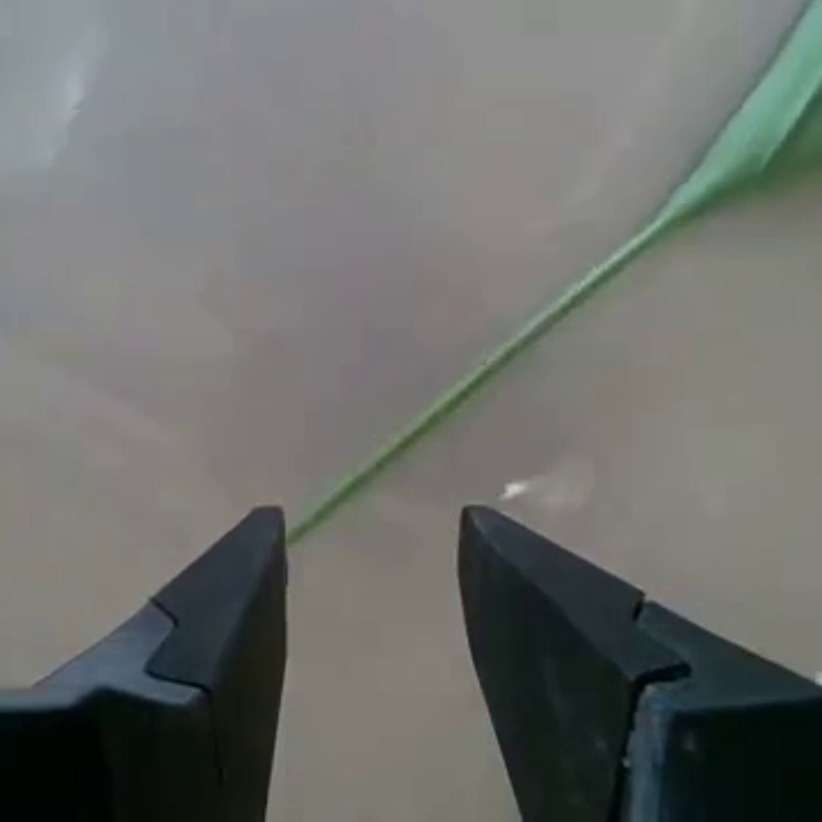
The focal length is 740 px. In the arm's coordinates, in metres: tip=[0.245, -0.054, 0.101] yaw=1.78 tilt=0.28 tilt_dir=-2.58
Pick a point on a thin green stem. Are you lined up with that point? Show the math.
Thin green stem: at (473, 382)
Where the gripper would land: (391, 435)
Gap right in the image ≈ 0.024 m
Gap up in the image ≈ 0.016 m
Image right, in the arm's axes = (cos(yaw), sin(yaw)) = (cos(1.78), sin(1.78)) = (-0.208, 0.978)
Image up, in the arm's axes = (-sin(yaw), cos(yaw)) = (-0.978, -0.208)
Move = gap right · image right + gap up · image up = 0.024 · (-0.208, 0.978) + 0.016 · (-0.978, -0.208) = (-0.021, 0.020) m
New position = tip + move = (0.245, -0.054) + (-0.021, 0.020) = (0.224, -0.034) m
Length of the move = √((-0.021)² + 0.020²) = 0.029 m
Lined up (within 0.02 m)? 0.029 ≥ 0.02, so no
